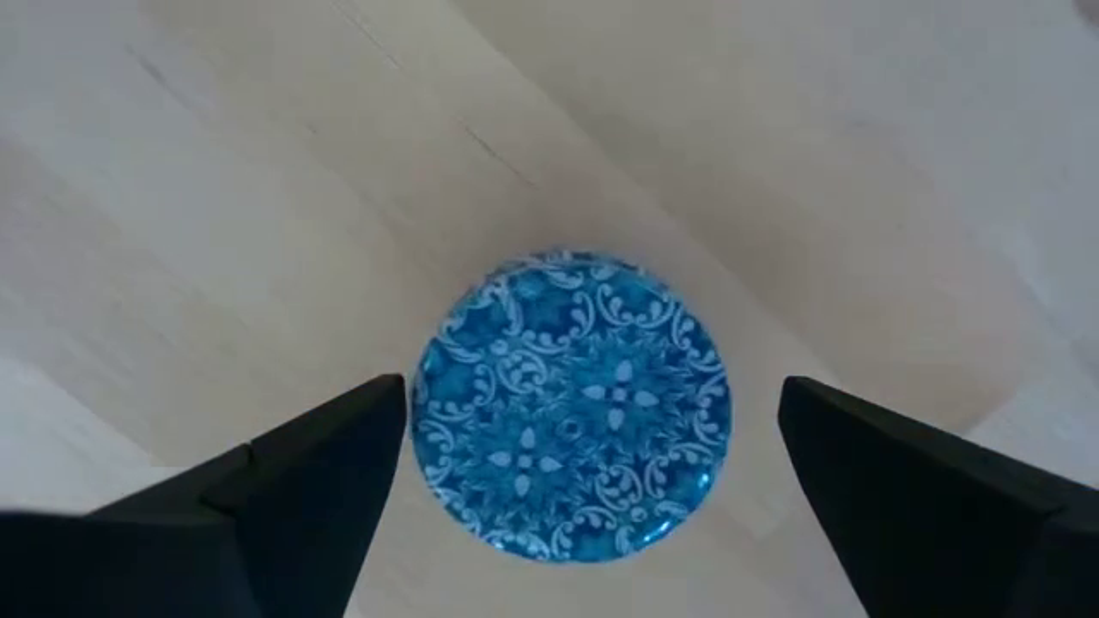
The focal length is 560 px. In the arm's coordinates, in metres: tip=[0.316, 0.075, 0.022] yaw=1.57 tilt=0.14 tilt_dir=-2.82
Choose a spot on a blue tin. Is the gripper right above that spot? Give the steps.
Blue tin: pixel (576, 402)
Spot straight below the gripper: (601, 401)
Error right in the picture ≈ -0.005 m
Error up in the picture ≈ 0.002 m
Picture right, in the arm's axes = (cos(yaw), sin(yaw)) = (cos(1.57), sin(1.57)) = (0.001, 1.000)
Picture up, in the arm's axes = (-sin(yaw), cos(yaw)) = (-1.000, 0.001)
Move = error right × picture right + error up × picture up = -0.005 × (0.001, 1.000) + 0.002 × (-1.000, 0.001) = (-0.002, -0.005) m
New position = tip + move = (0.316, 0.075) + (-0.002, -0.005) = (0.314, 0.070) m
Length of the move = √((-0.002)² + (-0.005)²) = 0.005 m
Lined up (within 0.02 m)? 0.005 < 0.02, so yes
